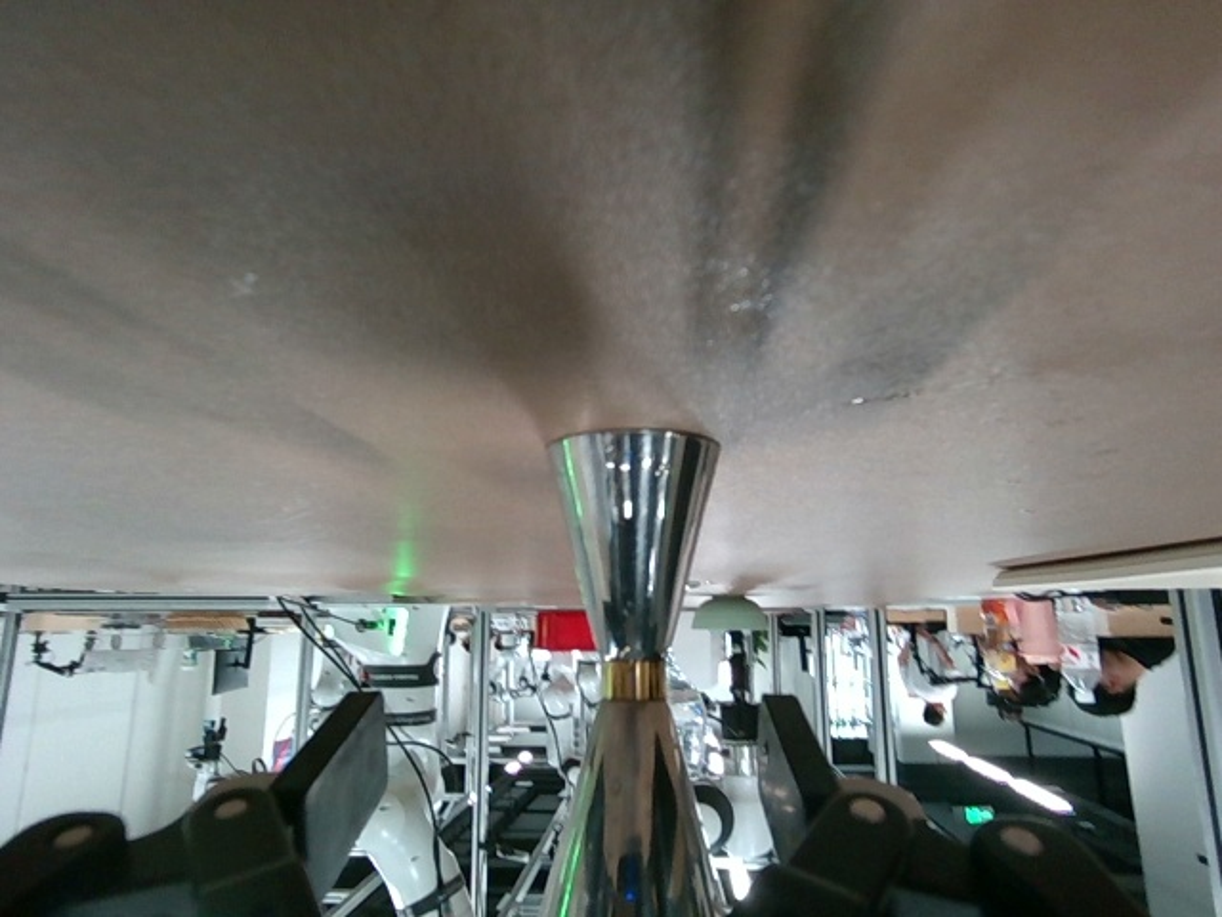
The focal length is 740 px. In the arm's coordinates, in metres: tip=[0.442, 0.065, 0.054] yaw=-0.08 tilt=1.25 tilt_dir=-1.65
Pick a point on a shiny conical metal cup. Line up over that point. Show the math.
Shiny conical metal cup: at (634, 486)
Where the gripper would land: (568, 575)
Error right in the image ≈ 0.016 m
Error up in the image ≈ 0.017 m
Image right, in the arm's axes = (cos(yaw), sin(yaw)) = (cos(-0.08), sin(-0.08)) = (0.997, -0.080)
Image up, in the arm's axes = (-sin(yaw), cos(yaw)) = (0.080, 0.997)
Move = error right * image right + error up * image up = 0.016 * (0.997, -0.080) + 0.017 * (0.080, 0.997) = (0.017, 0.016) m
Target = tip + move = (0.442, 0.065) + (0.017, 0.016) = (0.459, 0.081) m
Length of the move = sqrt(0.017^2 + 0.016^2) = 0.023 m
Lined up already (within 0.02 m)? 0.023 >= 0.02, so no
